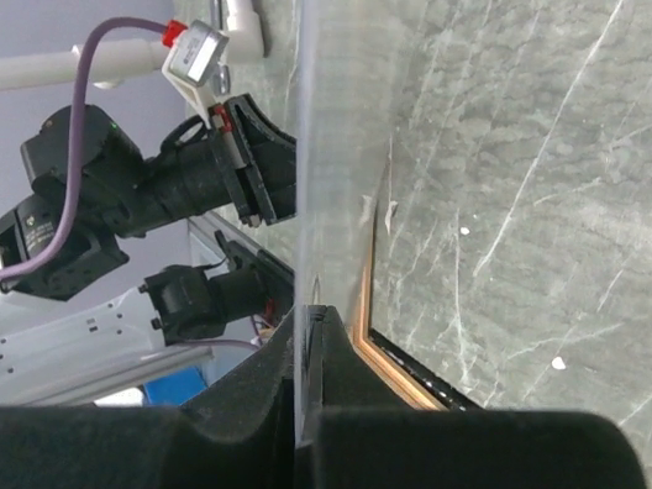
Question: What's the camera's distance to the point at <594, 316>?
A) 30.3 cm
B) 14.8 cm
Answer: A

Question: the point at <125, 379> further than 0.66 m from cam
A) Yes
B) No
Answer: A

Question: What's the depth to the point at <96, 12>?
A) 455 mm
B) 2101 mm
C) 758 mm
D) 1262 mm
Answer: C

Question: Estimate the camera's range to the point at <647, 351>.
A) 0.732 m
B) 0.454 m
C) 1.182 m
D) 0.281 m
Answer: D

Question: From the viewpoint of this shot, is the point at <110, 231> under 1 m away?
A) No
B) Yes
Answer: B

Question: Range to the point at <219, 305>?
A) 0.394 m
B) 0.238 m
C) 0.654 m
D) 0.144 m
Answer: C

